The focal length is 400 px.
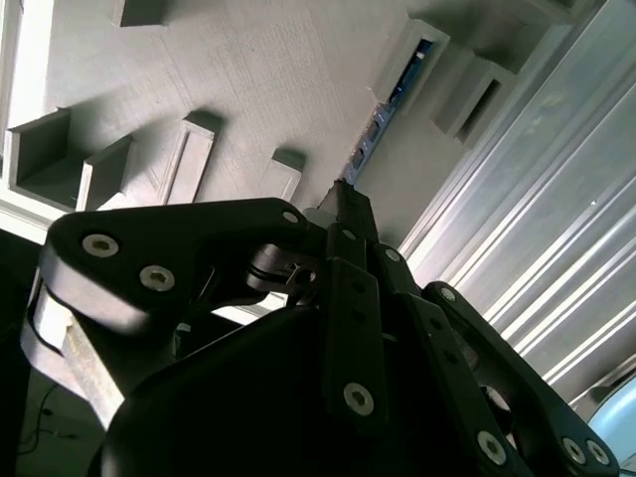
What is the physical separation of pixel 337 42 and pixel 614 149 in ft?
0.521

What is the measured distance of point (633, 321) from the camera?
0.874ft

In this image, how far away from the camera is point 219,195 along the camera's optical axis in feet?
0.728

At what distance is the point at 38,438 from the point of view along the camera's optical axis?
60.39 inches

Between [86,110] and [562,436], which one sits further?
[86,110]

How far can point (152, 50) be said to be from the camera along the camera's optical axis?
0.184 metres

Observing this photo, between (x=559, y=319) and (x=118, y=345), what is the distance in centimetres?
28.5

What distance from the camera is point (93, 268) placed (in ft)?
0.231

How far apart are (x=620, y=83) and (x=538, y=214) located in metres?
0.075

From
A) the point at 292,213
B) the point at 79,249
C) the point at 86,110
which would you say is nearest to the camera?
the point at 79,249

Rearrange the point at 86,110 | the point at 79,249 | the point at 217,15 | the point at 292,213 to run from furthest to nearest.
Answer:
the point at 86,110
the point at 217,15
the point at 292,213
the point at 79,249

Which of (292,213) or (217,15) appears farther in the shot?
(217,15)

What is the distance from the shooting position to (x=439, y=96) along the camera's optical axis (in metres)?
0.192

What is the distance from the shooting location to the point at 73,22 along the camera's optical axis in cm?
17.9

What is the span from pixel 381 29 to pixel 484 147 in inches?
3.26

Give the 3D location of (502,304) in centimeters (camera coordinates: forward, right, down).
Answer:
(26.4, 12.5, 4.7)

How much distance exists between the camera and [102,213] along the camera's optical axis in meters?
0.084

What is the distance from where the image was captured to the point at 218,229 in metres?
0.097

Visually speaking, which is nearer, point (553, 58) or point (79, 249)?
point (79, 249)

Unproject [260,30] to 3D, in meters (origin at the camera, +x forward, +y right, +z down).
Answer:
(0.179, -0.026, -0.094)

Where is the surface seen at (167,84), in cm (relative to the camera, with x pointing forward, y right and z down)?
(19.2, -7.3, -7.4)

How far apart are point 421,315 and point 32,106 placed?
227 millimetres

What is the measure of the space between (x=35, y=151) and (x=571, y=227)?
29.3 cm
